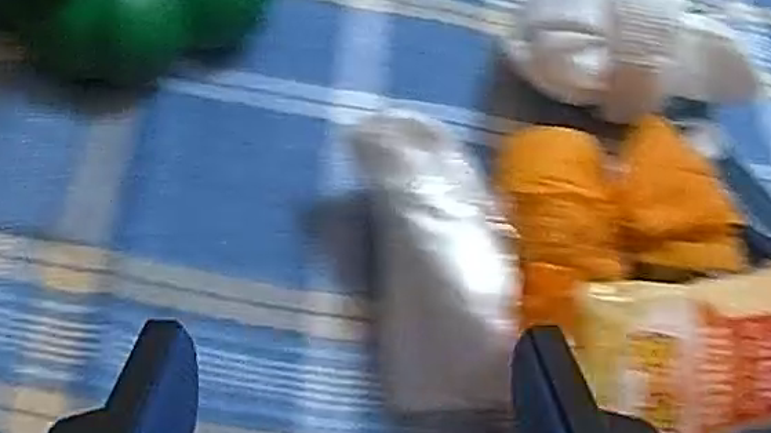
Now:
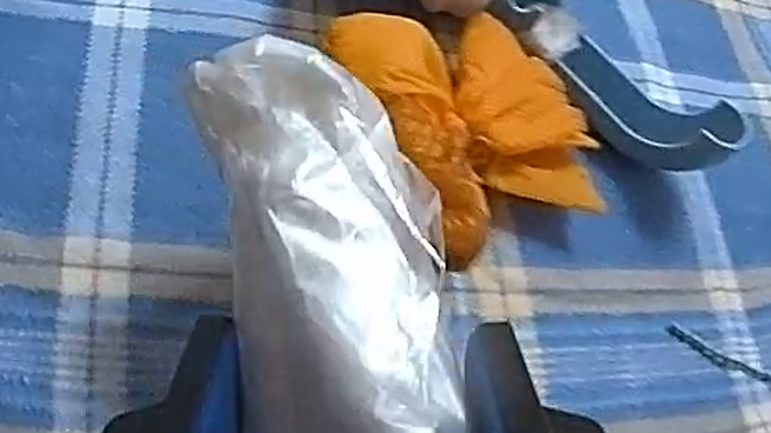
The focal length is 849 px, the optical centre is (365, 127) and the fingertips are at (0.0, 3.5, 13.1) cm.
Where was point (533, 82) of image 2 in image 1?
[682, 175]
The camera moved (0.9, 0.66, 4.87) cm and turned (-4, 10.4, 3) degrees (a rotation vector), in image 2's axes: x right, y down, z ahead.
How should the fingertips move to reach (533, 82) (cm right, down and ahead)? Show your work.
Match in image 1: (682, 175)
Lens distortion: too large to triangulate
Estimated depth ≈ 19.8 cm
Right of the camera = (x − centre x) × depth ÷ focal length = (533 − 365) × 19.8 ÷ 849 = 3.9 cm
Down from the camera = (y − centre y) × depth ÷ focal length = (82 − 127) × 19.8 ÷ 849 = -1.0 cm
From the fingertips = (right, down, depth) − fingertips = (3.9, -1.0, 19.8) − (0.0, 3.5, 13.1) = (3.9, -4.5, 6.7) cm
If I closed now, would that point be between the fingertips? no
